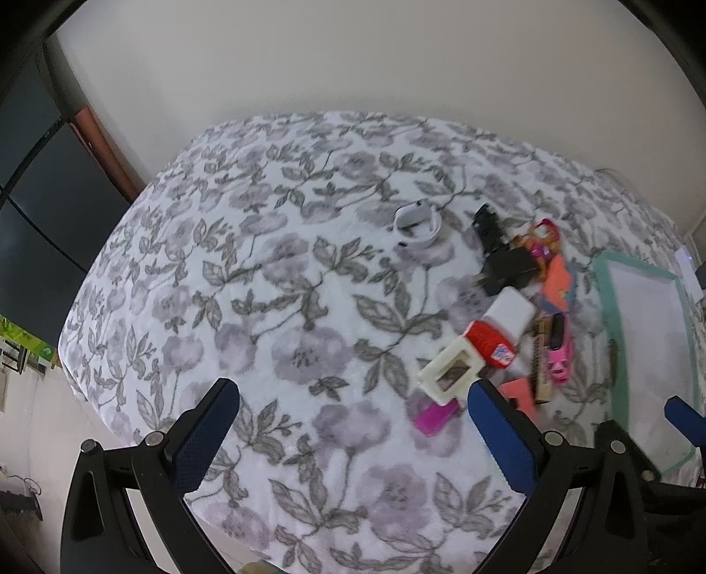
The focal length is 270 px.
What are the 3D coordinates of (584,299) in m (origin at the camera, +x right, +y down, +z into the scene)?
(0.272, -0.005, 0.231)

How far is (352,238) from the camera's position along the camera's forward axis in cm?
30.1

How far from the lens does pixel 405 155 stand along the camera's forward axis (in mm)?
363

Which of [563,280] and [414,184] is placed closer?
[563,280]

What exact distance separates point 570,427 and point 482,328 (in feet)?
0.476

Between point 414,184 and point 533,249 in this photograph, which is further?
point 414,184

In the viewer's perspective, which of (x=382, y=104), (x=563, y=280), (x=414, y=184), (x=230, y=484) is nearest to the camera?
(x=230, y=484)

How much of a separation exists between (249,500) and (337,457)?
0.098 metres

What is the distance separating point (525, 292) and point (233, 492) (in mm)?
356

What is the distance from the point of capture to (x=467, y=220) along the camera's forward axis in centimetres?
29.5

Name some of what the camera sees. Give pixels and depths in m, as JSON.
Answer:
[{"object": "floral bedspread", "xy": [274, 283], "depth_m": 0.288}]

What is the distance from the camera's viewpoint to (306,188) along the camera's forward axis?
1.158 feet

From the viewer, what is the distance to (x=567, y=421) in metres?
0.183

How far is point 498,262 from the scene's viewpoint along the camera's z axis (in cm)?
22.7

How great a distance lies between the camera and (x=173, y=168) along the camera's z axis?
475 millimetres

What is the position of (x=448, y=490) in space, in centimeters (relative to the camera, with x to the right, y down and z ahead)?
(8.1, 15.7, 17.9)

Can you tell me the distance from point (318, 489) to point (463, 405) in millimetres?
144

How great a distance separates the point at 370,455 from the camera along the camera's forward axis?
0.202m
